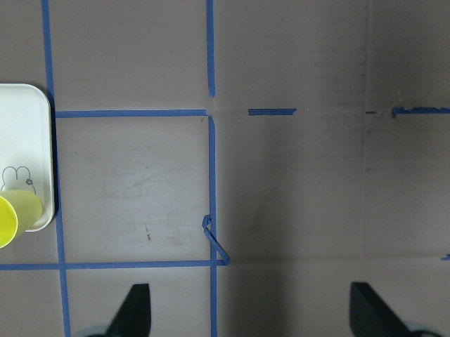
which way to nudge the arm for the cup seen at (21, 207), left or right Should be left.
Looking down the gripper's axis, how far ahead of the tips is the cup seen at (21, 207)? It's 0.277 metres.
